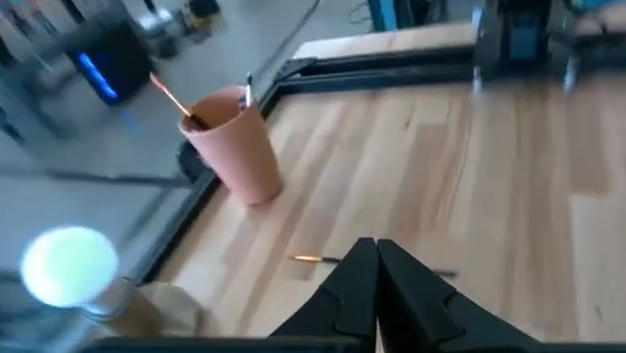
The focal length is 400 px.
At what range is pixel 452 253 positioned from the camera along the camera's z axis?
1.150ft

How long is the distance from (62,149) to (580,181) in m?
3.35

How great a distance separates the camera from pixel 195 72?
10.977 ft

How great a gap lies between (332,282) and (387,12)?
1691 mm

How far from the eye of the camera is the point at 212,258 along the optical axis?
0.45 metres

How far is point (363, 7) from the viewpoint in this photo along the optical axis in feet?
10.86

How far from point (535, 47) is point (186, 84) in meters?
3.05

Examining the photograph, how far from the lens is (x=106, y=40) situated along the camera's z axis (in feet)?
10.59

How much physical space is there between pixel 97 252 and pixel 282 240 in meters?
0.18

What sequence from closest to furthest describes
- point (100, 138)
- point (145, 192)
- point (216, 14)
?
point (145, 192), point (100, 138), point (216, 14)

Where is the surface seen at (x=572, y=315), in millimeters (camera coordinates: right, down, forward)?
(194, 104, 276)

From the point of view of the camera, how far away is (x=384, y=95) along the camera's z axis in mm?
581

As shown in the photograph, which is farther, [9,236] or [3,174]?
[3,174]

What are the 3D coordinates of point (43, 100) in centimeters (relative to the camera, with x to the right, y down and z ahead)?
(-211.3, -59.0, 324.9)

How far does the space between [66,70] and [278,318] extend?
377.2 cm

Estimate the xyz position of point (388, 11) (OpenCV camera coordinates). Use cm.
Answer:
(30.6, -65.9, 159.3)

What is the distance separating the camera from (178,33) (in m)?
4.26

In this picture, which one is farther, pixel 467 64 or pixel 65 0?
pixel 65 0

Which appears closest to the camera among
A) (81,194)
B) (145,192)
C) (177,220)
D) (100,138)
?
(177,220)

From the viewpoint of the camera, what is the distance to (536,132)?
0.43 m

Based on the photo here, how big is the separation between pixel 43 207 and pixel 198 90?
49.93 inches

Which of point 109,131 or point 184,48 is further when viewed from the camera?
point 184,48

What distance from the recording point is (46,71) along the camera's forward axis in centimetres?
327.9
